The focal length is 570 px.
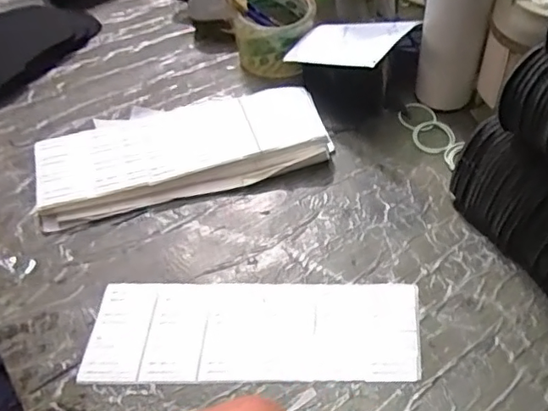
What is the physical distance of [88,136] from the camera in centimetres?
59.5

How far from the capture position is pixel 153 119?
0.608m

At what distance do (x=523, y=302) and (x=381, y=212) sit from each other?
155 millimetres

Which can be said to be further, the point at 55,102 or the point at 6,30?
the point at 6,30

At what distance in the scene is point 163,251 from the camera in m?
0.523

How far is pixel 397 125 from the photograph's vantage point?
0.596 meters

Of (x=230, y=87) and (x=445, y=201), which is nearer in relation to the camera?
(x=445, y=201)

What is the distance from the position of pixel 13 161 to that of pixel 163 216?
6.11 inches

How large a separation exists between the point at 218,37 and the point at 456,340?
0.449 meters

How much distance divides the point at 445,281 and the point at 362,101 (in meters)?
0.229

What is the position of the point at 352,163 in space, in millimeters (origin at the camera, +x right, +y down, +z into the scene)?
(81, -42, 570)

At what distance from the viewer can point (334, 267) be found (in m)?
0.496

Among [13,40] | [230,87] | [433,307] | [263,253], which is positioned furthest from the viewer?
[13,40]

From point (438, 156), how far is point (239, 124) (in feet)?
0.660

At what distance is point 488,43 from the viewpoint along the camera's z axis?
1.753 ft

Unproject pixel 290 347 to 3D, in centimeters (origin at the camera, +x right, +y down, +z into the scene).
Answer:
(1.5, 11.1, 45.2)

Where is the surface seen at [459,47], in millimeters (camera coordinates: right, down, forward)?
(188, -162, 552)

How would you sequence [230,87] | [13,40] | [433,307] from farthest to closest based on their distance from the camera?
[13,40] > [230,87] > [433,307]

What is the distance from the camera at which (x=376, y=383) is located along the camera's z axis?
1.402ft

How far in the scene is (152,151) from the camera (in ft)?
1.873

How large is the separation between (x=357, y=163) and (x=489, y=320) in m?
0.208

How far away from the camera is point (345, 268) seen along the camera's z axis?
494mm

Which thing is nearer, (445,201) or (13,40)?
(445,201)
